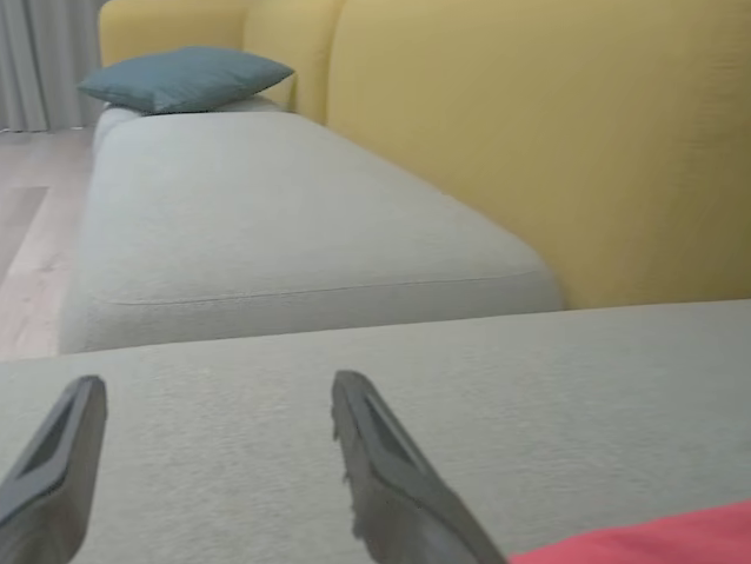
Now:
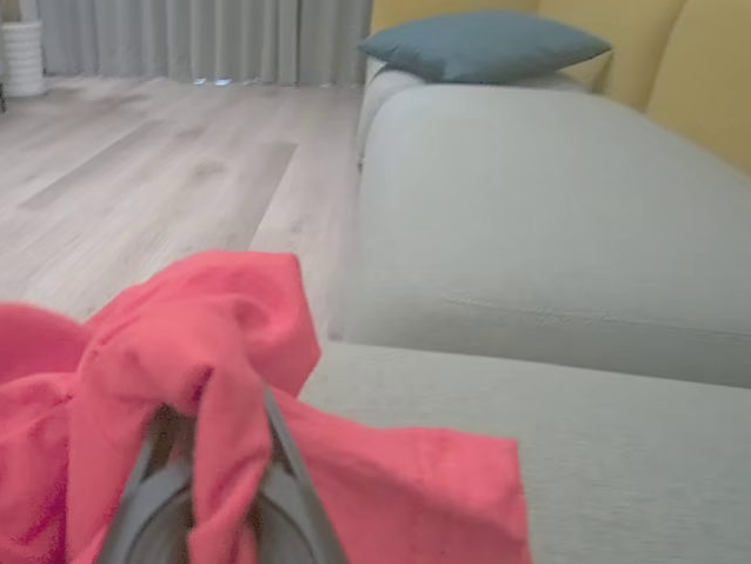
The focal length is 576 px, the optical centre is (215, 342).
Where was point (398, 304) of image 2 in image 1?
[79, 316]
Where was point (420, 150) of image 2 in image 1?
[117, 174]
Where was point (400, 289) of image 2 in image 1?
[79, 302]
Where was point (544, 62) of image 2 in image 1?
[239, 88]
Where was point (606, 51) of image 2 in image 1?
[290, 74]
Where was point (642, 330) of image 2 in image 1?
[282, 298]
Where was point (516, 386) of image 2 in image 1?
[128, 366]
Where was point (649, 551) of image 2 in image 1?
[192, 480]
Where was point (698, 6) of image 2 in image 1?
[343, 29]
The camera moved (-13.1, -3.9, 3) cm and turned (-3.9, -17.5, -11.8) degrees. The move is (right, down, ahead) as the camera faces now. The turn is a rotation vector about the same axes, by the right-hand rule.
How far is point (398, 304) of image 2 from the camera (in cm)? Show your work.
Match in image 1: (79, 316)
Lens distortion: small
Without the rotation = (79, 316) rotated by (3.9, 17.5, 11.8) degrees = (268, 269)
Parallax in x = 268 - 398 = -130 px
Pixels from centre = 268 - 215 = 53 px
Depth = (focal length × move right - pixels from centre × move ahead) / parallax = (576 × (-13.1) - 53 × 3) / (-130) = (-7545.6 - 159) / (-130) = -7704.6 / (-130) = 59.3 cm
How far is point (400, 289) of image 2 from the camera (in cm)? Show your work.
Match in image 1: (79, 302)
Lens distortion: small
Without the rotation = (79, 302) rotated by (3.9, 17.5, 11.8) degrees = (271, 255)
Parallax in x = 271 - 400 = -129 px
Pixels from centre = 271 - 215 = 56 px
Depth = (focal length × move right - pixels from centre × move ahead) / parallax = (576 × (-13.1) - 56 × 3) / (-129) = (-7545.6 - 168) / (-129) = -7713.6 / (-129) = 59.8 cm
